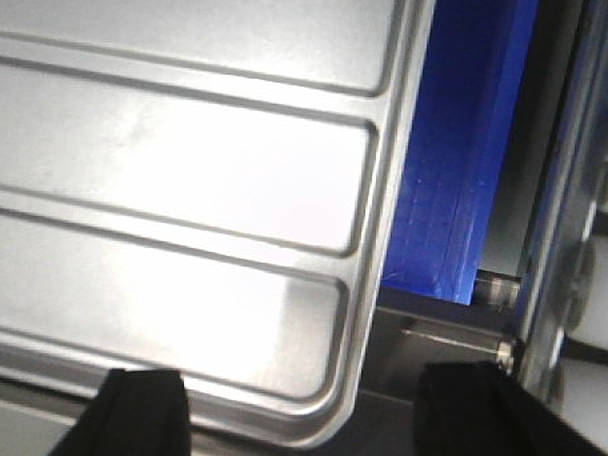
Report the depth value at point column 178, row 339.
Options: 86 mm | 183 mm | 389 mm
183 mm

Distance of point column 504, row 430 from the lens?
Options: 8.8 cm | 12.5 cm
8.8 cm

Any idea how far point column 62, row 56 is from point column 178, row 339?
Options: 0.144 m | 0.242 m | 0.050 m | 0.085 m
0.085 m

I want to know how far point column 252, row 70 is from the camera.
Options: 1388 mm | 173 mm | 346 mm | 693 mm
173 mm

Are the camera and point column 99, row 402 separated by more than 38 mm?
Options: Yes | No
Yes

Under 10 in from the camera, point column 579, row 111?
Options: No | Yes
Yes

